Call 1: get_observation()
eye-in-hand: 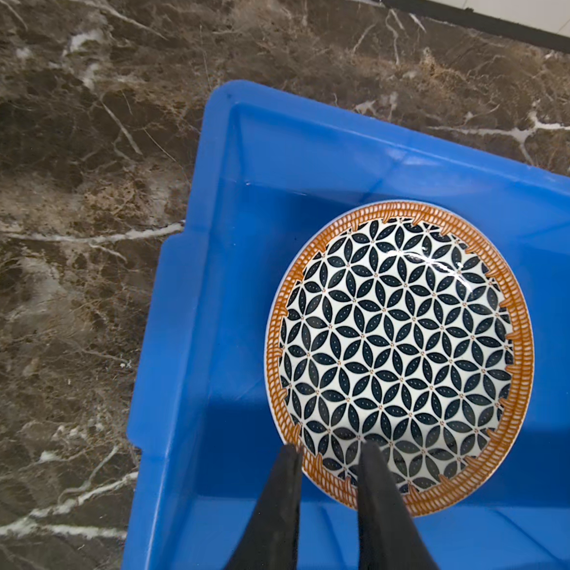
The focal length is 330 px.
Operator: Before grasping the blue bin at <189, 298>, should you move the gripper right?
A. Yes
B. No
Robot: B.
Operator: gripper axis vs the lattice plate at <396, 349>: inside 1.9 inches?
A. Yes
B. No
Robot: B.
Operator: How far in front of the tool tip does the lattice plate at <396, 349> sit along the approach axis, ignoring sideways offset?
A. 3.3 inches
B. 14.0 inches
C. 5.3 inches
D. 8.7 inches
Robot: C.
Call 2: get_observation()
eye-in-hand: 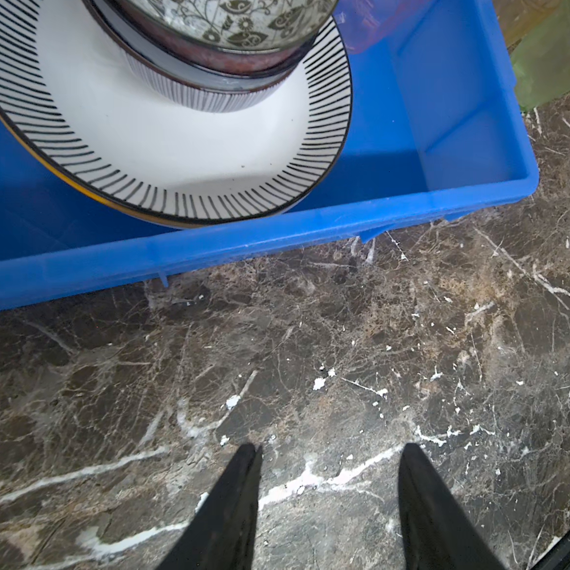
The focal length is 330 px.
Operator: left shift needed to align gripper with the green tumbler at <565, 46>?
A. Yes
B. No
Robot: B.
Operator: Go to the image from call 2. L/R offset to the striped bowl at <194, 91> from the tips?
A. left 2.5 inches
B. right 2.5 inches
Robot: A.
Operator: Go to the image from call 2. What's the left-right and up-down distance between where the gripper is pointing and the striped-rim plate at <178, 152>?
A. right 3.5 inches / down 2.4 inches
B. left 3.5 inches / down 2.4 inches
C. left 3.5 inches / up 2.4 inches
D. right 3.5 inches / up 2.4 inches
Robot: C.
